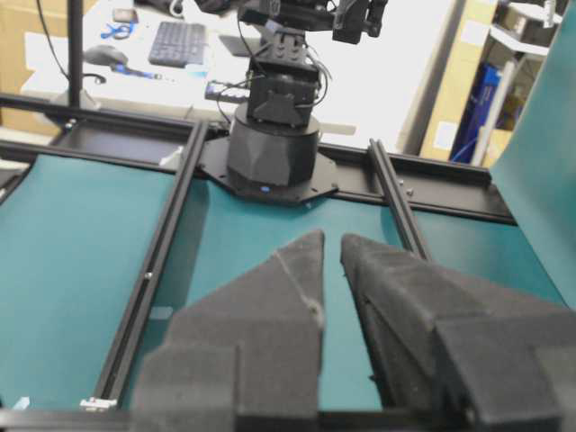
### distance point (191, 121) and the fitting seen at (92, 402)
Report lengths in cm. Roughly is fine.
I get 62 centimeters.

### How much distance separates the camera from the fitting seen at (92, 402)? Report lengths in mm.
It's about 398 millimeters away.

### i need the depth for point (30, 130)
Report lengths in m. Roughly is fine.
2.38 meters, roughly.

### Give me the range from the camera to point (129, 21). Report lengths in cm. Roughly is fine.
The depth is 155 centimeters.

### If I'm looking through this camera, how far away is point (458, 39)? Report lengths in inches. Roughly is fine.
The camera is 91 inches from point (458, 39).

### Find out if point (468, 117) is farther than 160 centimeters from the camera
Yep

